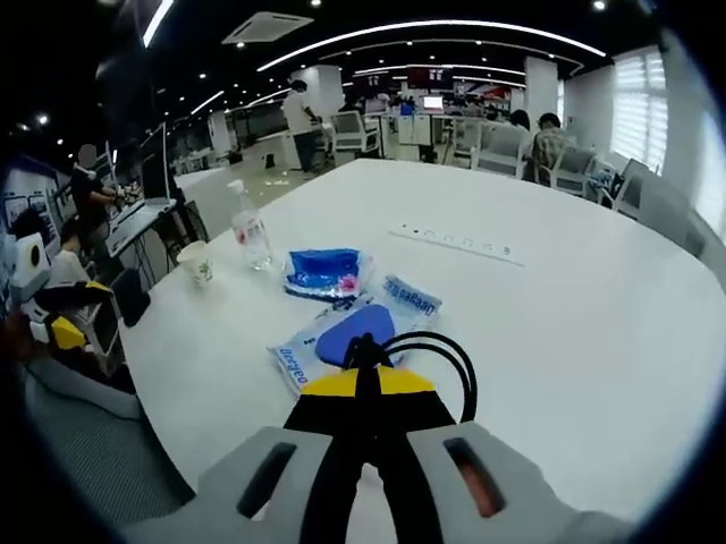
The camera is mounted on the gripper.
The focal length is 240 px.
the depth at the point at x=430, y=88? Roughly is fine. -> That's 234 cm.
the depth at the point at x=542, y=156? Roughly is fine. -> That's 160 cm.
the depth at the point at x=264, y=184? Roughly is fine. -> That's 361 cm.
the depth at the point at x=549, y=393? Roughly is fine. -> That's 19 cm.
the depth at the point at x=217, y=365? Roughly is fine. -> That's 27 cm.
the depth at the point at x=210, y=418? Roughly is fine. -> That's 21 cm.
